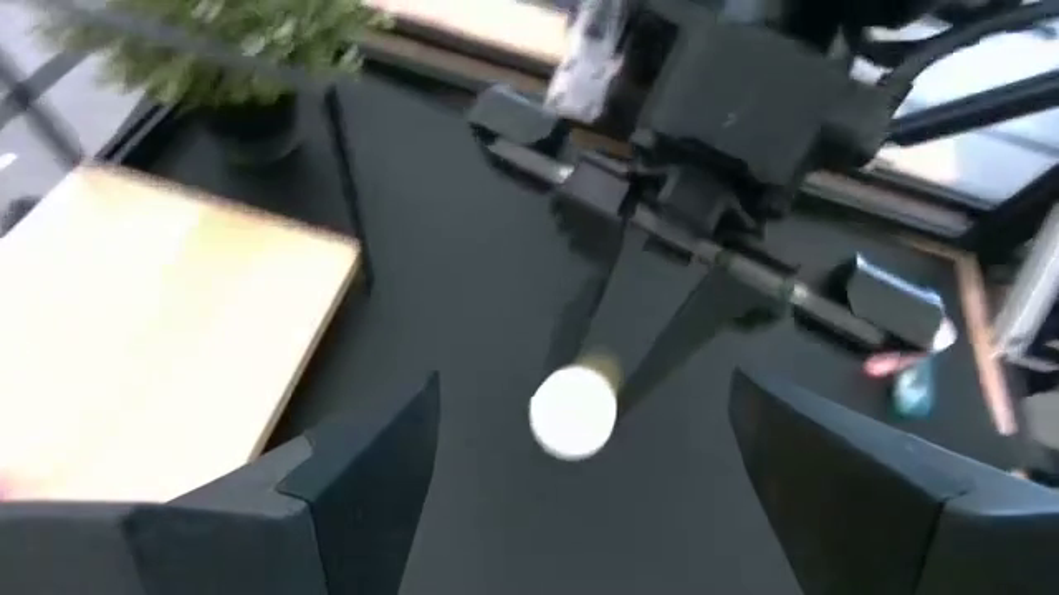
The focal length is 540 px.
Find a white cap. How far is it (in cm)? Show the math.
Location: (575, 399)
Edges: (573, 366), (573, 460)
Apparent size = 460 - 366 = 94 px
Physical size: about 3.0 cm
Depth = focal length * physical size / apparent size = 540 * 3.0 / 94 = 17.2 cm
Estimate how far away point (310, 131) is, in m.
0.457
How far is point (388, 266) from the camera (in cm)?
40.5
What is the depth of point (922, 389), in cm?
41.3
